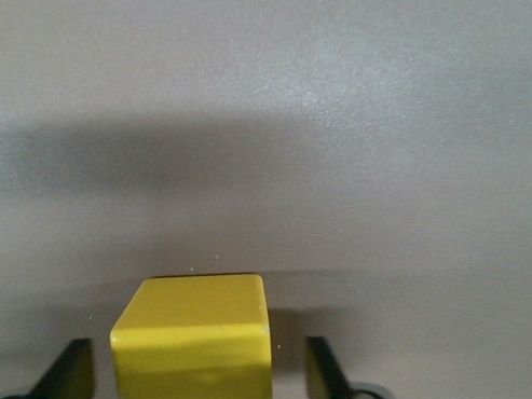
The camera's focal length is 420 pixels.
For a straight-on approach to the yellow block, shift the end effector 0.2 centimeters left and 1.9 centimeters up.
